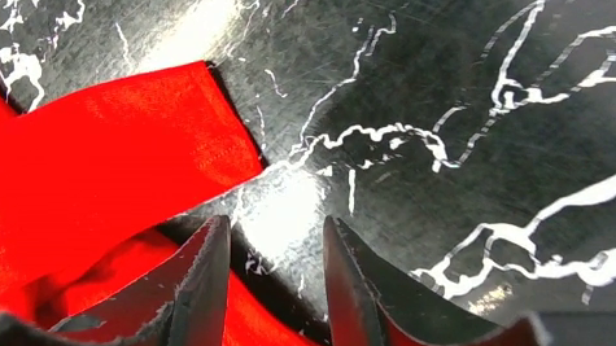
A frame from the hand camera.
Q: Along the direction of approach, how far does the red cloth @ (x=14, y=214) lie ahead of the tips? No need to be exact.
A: 3 cm.
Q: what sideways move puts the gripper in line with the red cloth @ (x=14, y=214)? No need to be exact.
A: Left: 11 cm.
